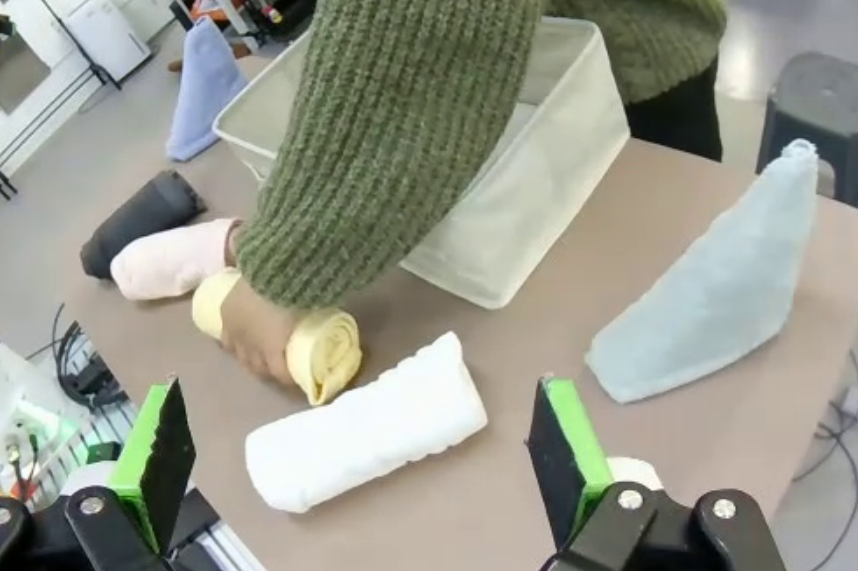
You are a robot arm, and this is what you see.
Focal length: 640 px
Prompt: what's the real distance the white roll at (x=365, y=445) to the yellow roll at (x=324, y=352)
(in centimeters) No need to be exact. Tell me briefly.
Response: Straight line: 11 centimeters.

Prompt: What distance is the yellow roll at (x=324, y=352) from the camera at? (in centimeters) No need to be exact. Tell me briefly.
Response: Depth: 59 centimeters.

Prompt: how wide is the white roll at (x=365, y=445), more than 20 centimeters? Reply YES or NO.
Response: NO

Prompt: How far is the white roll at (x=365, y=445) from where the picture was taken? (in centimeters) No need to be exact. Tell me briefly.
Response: I'd estimate 50 centimeters.

